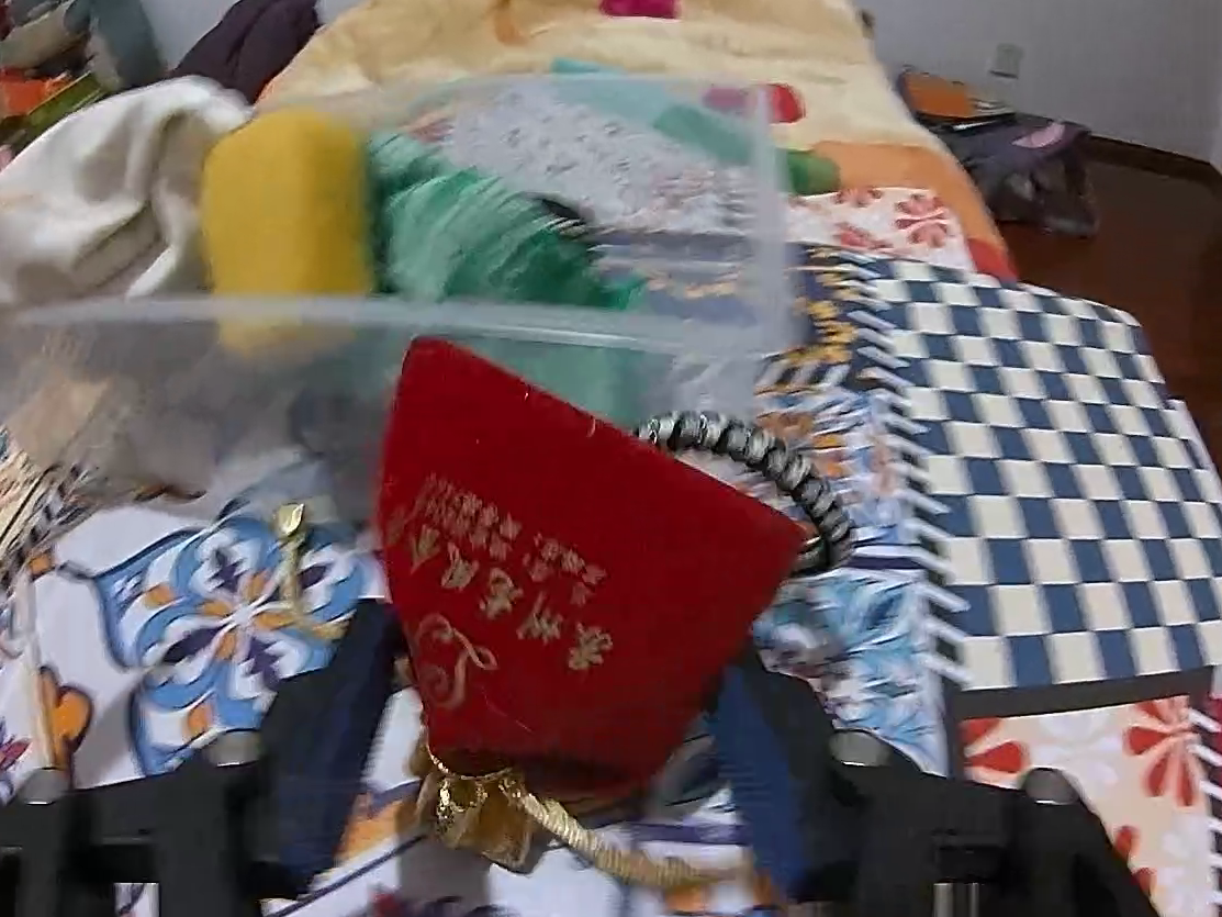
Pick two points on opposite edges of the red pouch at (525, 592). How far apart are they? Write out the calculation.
Physical span ≈ 5.6 cm
Endpoints: (378, 517), (711, 688)
Span in pixels = √((711 − 378)² + (688 − 517)²) = 374 px
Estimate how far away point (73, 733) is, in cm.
13.9
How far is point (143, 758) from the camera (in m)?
0.135
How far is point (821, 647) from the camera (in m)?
0.142
